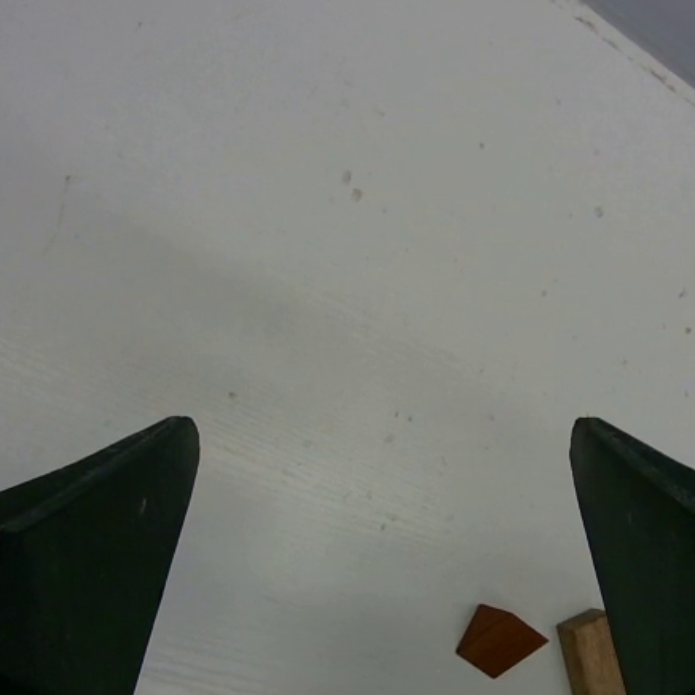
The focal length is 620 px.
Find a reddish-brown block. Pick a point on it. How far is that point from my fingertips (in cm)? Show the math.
Where the fingertips would meet: at (377, 461), depth: about 14.8 cm
Reddish-brown block: at (494, 641), depth: about 32.7 cm
Forward = object depth - fingertip depth = 32.7 - 14.8 = 17.9 cm
Right of the fingertips: about 5.2 cm
Down from the fingertips: about 12.5 cm
Total distance = sqrt(forward^2 + right^2 + down^2) = sqrt(17.9^2 + 5.2^2 + 12.5^2) = 22.4 cm
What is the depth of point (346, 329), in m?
0.34
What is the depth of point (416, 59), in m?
0.39
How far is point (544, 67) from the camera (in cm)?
43.6
